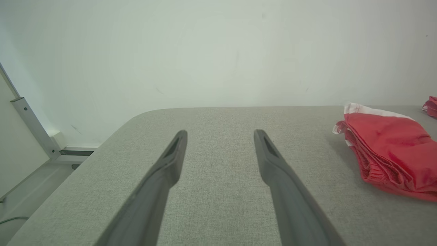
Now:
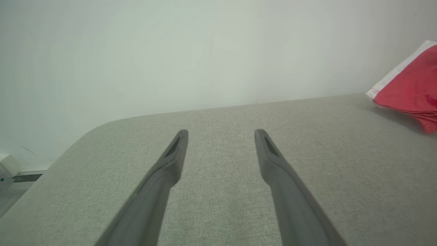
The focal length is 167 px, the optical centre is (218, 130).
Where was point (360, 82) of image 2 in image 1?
[371, 95]
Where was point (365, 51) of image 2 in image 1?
[378, 67]
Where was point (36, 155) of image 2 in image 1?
[82, 134]
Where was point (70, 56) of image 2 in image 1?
[125, 55]
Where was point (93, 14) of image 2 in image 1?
[147, 24]
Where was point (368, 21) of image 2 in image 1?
[381, 41]
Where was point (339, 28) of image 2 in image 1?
[353, 46]
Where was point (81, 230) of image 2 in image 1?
[144, 174]
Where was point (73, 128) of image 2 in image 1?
[117, 114]
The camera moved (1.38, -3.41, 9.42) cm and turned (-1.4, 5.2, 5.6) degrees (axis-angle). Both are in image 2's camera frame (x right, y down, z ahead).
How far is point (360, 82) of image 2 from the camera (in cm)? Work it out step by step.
Same point in image 1: (371, 95)
Lens distortion: too large to triangulate
Depth ≈ 58.5 cm
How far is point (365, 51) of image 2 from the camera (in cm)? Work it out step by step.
Same point in image 1: (378, 67)
Lens distortion: too large to triangulate
Depth ≈ 53.0 cm
